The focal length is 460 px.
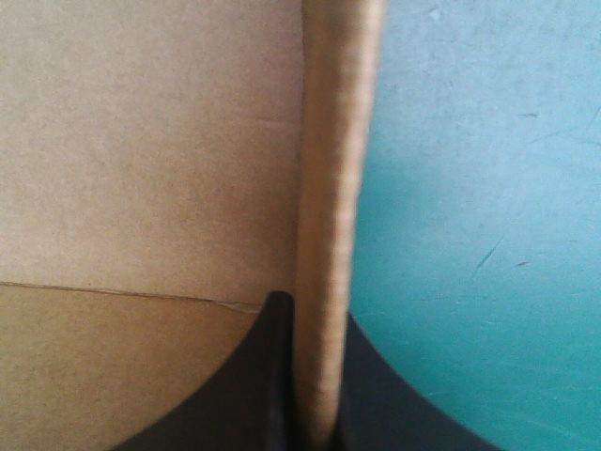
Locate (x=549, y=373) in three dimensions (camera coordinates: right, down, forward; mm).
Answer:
(97, 66, 182)

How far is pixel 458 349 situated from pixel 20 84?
0.178m

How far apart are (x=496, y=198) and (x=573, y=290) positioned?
4.7 cm

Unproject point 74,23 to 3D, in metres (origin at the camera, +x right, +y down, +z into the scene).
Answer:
(-0.065, -0.052, 0.136)

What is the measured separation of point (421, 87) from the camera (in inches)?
6.23

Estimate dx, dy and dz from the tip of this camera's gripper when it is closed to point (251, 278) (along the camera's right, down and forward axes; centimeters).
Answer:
(-1.9, -0.5, 4.4)

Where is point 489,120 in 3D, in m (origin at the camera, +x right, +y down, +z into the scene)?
(0.065, -0.028, 0.160)

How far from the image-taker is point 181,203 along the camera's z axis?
0.521 ft

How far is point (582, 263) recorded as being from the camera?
0.562 feet

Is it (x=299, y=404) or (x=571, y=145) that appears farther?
(x=571, y=145)

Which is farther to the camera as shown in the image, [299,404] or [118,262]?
[118,262]

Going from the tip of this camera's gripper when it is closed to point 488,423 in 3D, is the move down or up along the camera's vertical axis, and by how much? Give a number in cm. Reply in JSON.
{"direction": "down", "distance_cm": 5.6}

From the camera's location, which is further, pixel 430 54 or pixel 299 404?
pixel 430 54

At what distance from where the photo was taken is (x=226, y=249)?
0.164 m

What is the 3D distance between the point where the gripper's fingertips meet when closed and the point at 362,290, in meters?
0.058

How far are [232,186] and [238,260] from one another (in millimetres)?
28

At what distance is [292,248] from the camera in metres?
0.160

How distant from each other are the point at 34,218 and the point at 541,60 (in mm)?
181

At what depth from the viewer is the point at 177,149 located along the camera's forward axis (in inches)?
5.92

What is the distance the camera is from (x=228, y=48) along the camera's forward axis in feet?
0.440

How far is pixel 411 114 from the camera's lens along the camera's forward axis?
6.32 inches

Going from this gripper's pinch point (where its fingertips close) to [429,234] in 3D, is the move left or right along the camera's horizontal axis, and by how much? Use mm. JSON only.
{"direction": "right", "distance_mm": 46}

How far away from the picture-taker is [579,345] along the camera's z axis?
17.9cm

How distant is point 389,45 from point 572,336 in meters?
0.129

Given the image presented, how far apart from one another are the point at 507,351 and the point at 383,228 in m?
0.069
